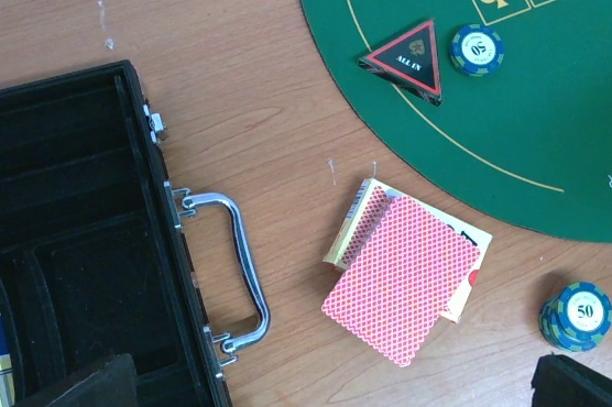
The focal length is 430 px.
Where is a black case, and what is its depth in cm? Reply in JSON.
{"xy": [87, 264], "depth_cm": 27.8}
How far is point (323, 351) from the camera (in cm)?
29.3
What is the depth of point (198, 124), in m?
0.308
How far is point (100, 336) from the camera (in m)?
0.273
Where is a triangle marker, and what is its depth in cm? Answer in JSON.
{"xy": [407, 61], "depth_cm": 31.5}
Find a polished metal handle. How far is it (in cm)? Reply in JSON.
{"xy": [231, 343], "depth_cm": 26.5}
